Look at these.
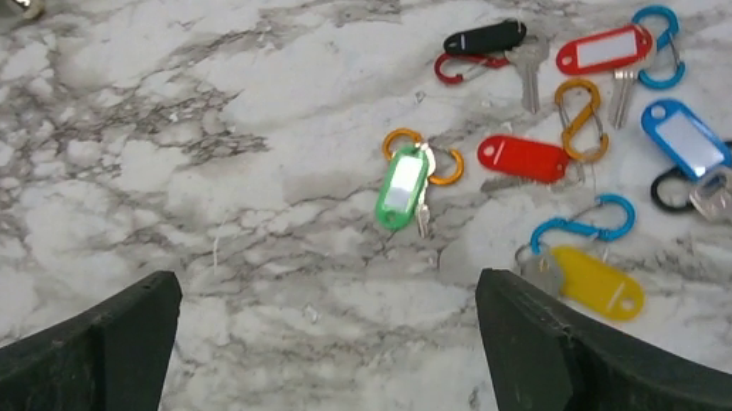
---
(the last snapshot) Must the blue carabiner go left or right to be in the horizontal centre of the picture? left
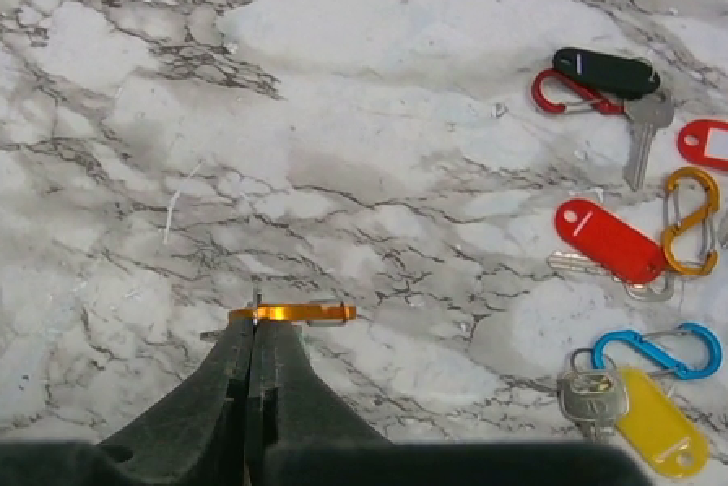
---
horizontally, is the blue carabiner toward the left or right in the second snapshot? right
